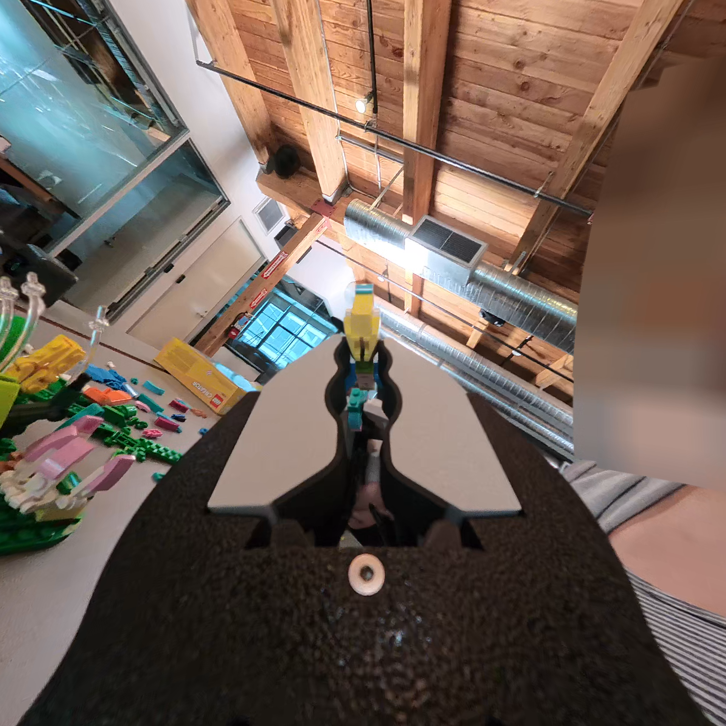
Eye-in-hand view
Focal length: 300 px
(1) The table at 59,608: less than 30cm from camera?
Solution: yep
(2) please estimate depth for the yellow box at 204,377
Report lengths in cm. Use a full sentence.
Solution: The camera's distance to the yellow box at 204,377 comes out to 58cm.
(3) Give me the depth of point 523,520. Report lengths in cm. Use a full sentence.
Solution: Along the camera's viewing axis, point 523,520 is 6cm out.
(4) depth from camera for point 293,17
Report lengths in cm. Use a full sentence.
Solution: In camera coordinates, point 293,17 has a depth of 245cm.
